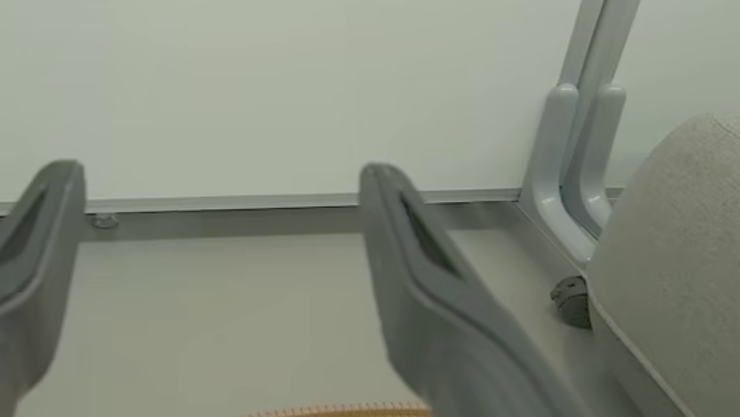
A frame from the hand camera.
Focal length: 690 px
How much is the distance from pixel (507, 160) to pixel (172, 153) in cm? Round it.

My estimate is 45 cm.

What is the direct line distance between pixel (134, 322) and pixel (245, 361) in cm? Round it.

Estimated: 14 cm.

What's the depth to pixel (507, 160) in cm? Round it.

It's 99 cm away.

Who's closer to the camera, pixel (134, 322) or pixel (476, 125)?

Pixel (134, 322), by the look of it.

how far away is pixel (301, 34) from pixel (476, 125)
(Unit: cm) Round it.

Looks like 28 cm.

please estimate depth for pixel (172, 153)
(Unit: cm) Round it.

82 cm.

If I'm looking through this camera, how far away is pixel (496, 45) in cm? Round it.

About 89 cm.

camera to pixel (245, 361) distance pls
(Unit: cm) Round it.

It's about 77 cm away.

